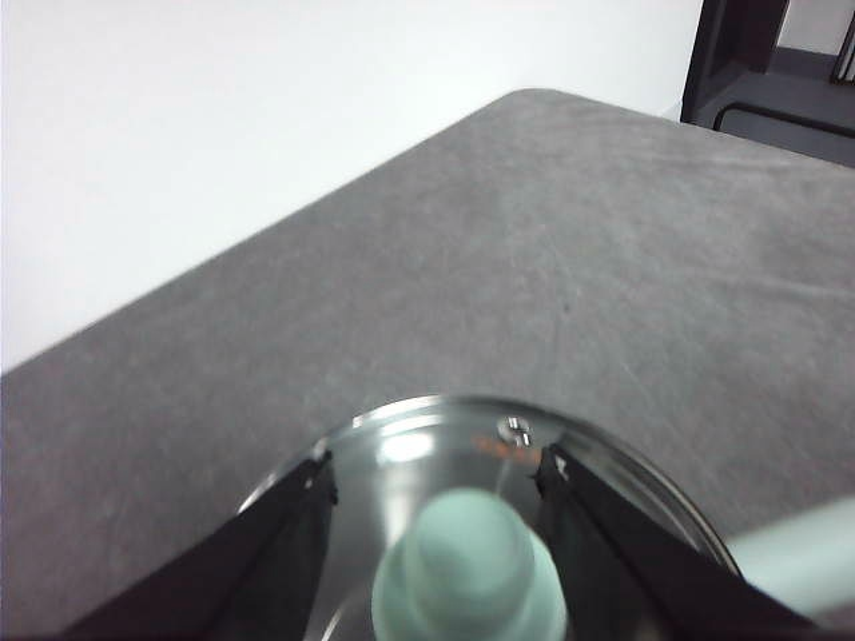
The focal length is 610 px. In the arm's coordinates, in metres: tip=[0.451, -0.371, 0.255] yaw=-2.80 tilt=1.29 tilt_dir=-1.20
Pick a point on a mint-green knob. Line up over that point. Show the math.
Mint-green knob: at (470, 566)
Going straight down, the gripper lands at: (452, 547)
Error right in the picture ≈ 0.004 m
Error up in the picture ≈ -0.004 m
Picture right, in the arm's axes = (cos(yaw), sin(yaw)) = (cos(-2.80), sin(-2.80)) = (-0.942, -0.335)
Picture up, in the arm's axes = (-sin(yaw), cos(yaw)) = (0.335, -0.942)
Move = error right × picture right + error up × picture up = 0.004 × (-0.942, -0.335) + (-0.004) × (0.335, -0.942) = (-0.005, 0.002) m
New position = tip + move = (0.451, -0.371) + (-0.005, 0.002) = (0.446, -0.369) m
Distance to move = √((-0.005)² + 0.002²) = 0.005 m
Lined up already (within 0.02 m)? 0.005 < 0.02, so yes
